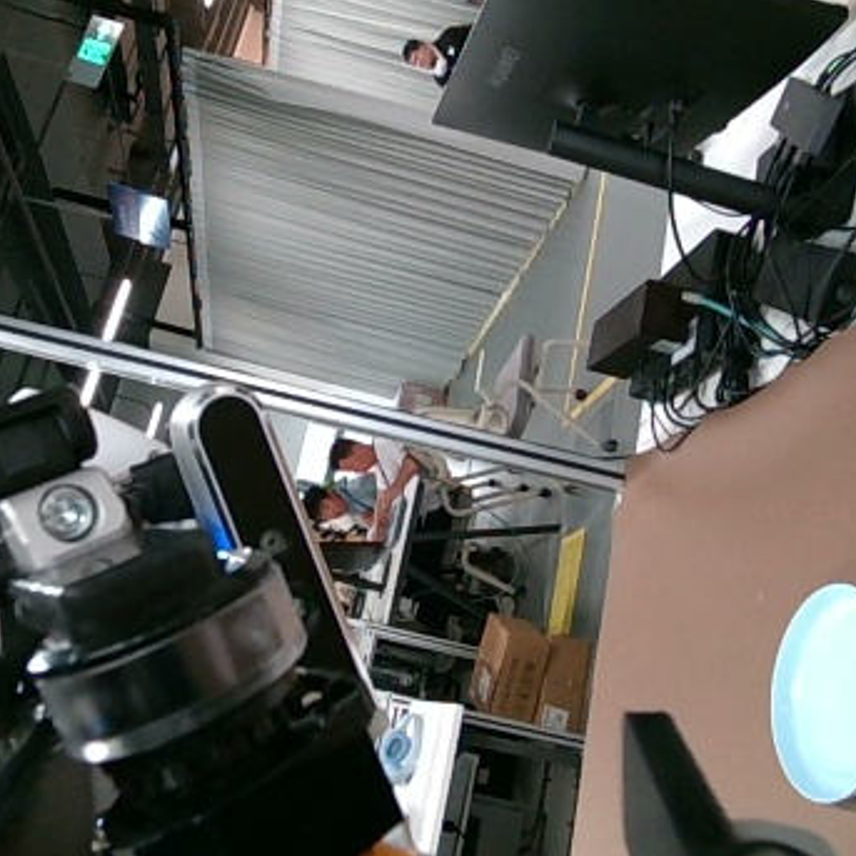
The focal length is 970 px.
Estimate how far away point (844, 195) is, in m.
1.062
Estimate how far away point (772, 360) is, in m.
1.147
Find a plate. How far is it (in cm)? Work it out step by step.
Position in the image: (842, 680)
Endpoints: (839, 585), (839, 799)
Apparent size = 799 − 585 = 214 px
Physical size ≈ 18.0 cm
Depth = focal length × physical size / apparent size = 970 × 18.0 / 214 = 81.6 cm
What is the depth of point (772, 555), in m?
1.027
